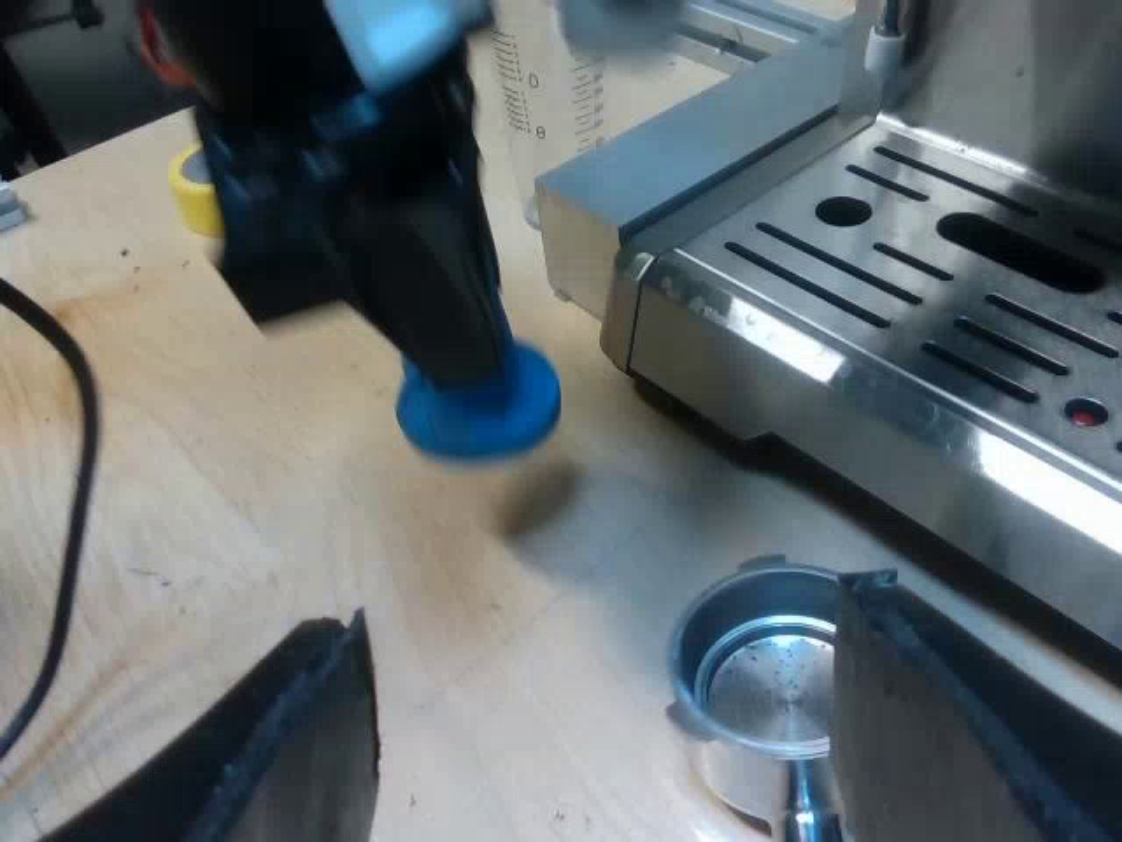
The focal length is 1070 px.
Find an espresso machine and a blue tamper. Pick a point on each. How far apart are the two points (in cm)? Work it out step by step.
Espresso machine: at (877, 297), depth: about 33.6 cm
Blue tamper: at (477, 407), depth: about 30.8 cm
Offset in the image plane: about 12.7 cm
Depth offset = 33.6 - 30.8 = 2.8 cm
Straight-line distance = sqrt(offset in the image plane^2 + depth offset^2) = sqrt(12.7^2 + 2.8^2) = 13.0 cm
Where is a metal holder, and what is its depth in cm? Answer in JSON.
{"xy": [763, 676], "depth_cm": 28.9}
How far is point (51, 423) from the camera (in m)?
0.423
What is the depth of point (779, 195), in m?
0.382
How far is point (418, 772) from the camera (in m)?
0.298
